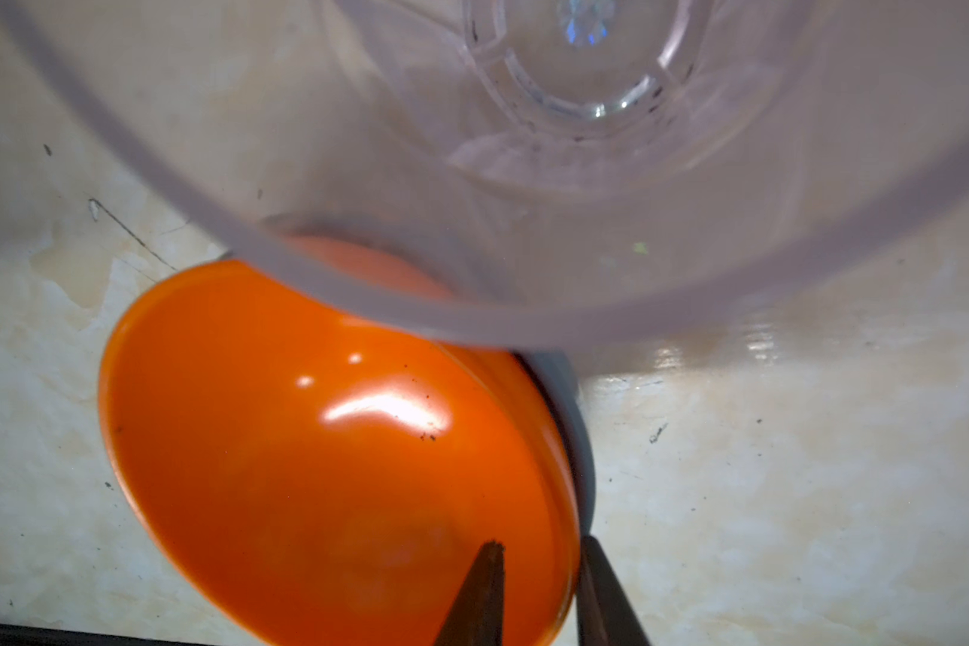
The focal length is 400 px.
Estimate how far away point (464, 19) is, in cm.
10.1
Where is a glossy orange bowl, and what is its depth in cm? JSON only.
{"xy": [324, 449], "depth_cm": 12.6}
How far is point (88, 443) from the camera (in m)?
0.20
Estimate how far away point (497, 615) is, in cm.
7.9
